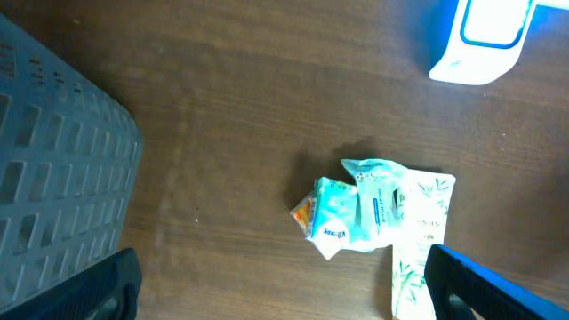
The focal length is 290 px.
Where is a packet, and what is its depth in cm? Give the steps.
Location: (378, 173)
Edge pixels: (374, 159), (374, 248)
Span in pixels = 248 - 159 = 89 px
True span: about 10.9 cm
Distance = focal length * true span / span in pixels = 290 * 10.9 / 89 = 35.5 cm
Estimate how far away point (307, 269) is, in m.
0.381
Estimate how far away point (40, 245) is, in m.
0.218
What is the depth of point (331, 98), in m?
0.401
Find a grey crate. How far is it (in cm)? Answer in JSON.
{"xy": [72, 138], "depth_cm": 22.9}
